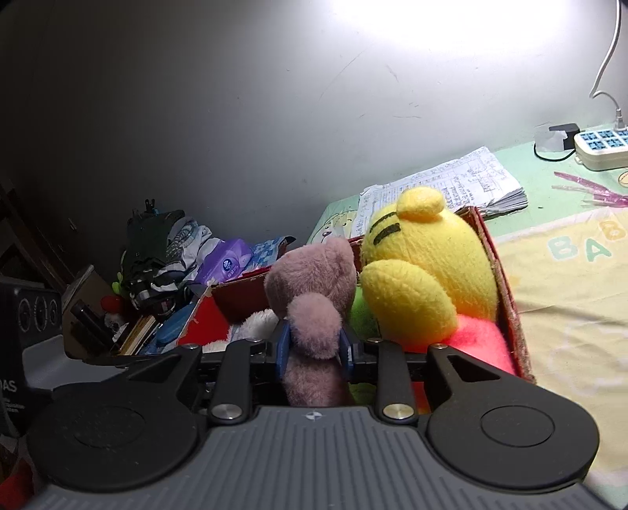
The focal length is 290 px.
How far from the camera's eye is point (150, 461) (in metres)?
0.04

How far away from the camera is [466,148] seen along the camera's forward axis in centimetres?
51.9

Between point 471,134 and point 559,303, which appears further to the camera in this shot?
point 471,134

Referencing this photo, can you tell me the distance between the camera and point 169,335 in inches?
22.89

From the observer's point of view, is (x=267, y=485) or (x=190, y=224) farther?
(x=190, y=224)

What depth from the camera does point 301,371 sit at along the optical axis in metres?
0.11

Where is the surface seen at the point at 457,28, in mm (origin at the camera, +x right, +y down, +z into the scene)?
(259, -417, 370)

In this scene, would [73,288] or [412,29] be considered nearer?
[412,29]

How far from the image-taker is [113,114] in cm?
71.2

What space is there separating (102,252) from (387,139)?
1558mm

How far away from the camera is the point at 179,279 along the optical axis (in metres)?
0.69

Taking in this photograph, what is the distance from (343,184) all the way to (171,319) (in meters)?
0.52

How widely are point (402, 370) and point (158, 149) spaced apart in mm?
921

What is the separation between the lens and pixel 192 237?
74.5cm

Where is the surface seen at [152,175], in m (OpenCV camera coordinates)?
(-0.541, -0.263, 0.834)

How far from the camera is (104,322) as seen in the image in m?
0.82

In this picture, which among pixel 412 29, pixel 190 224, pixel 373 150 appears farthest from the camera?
pixel 190 224

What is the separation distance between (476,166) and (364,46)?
12.32 inches

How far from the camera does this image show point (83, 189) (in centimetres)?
101.9

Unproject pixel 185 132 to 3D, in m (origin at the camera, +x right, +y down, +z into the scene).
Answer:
(-0.360, -0.337, 0.697)

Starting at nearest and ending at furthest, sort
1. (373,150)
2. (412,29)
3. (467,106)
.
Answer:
1. (412,29)
2. (467,106)
3. (373,150)

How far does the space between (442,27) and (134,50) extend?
77.5cm

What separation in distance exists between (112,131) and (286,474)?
110.3cm
